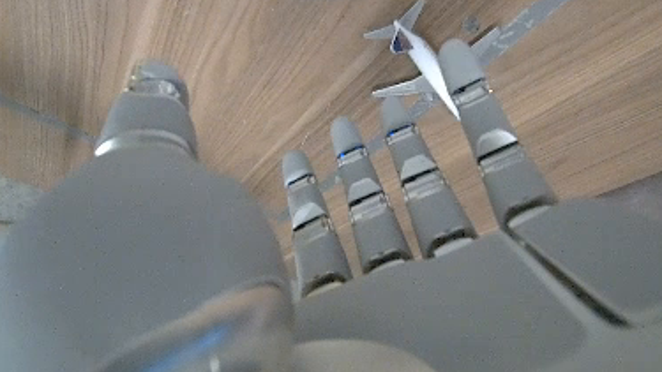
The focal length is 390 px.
What depth does the camera see point (530, 129) at, in metres?
0.401 m.
What depth would a depth sensor at the camera report for point (350, 27), in metres?
0.332 m.
Check whether the distance from the camera to point (7, 115) is below 0.7 m.
Yes.
Distance of point (117, 16) from camera < 0.58 m?
Yes.
What's the range from the camera to point (6, 173), in metres?
0.625 m.
Which object has the greater depth, point (373, 156) or point (345, 43)?
Point (373, 156).
How long would a straight line from point (345, 43) to point (530, 129) be, in metres?
0.212 m.
If you measured straight from point (6, 173) to point (117, 16) with a ruler, what would you get, in metres?
0.429 m.
